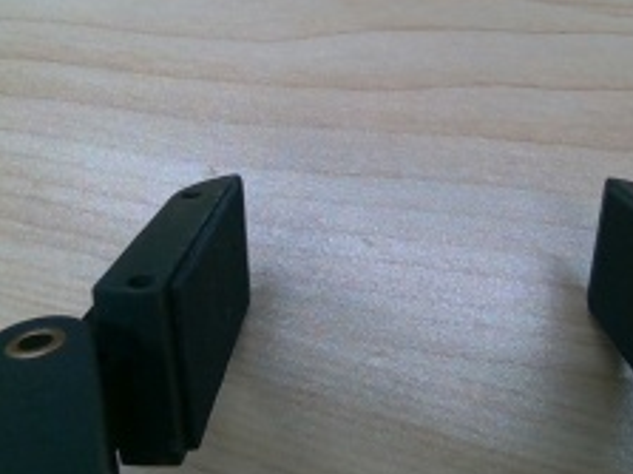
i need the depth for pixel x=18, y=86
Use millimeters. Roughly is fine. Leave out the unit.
135
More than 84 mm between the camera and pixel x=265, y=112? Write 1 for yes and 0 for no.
1
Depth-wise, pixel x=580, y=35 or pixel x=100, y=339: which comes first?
pixel x=100, y=339
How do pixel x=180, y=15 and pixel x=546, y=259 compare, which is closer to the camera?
pixel x=546, y=259
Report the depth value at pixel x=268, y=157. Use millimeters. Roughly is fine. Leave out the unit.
123
